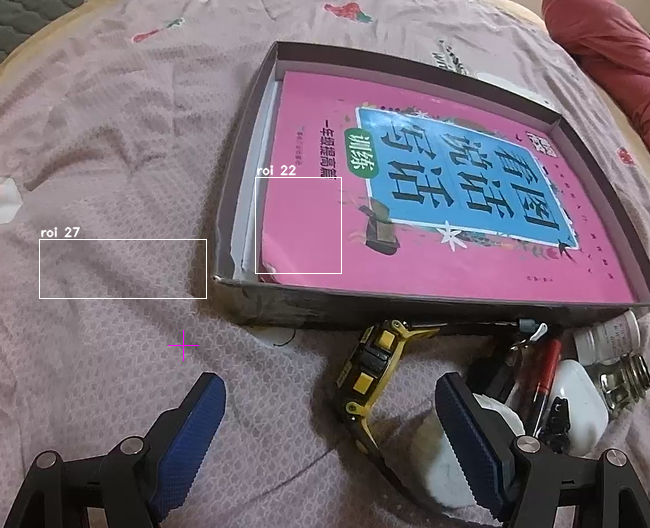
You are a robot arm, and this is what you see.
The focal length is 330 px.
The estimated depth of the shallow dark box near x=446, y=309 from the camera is 129 mm.
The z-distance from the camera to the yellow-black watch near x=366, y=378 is 111 mm.
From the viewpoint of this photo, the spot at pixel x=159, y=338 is 123 mm away.
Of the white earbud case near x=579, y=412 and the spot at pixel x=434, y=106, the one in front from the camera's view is the white earbud case near x=579, y=412.
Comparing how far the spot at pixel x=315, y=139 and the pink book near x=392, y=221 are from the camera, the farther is the spot at pixel x=315, y=139.
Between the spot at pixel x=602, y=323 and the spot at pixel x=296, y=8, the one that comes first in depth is the spot at pixel x=602, y=323.
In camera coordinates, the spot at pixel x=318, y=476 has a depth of 112 mm.
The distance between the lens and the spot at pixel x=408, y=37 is 357 mm.
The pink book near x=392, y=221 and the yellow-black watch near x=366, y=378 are 94 mm apart.
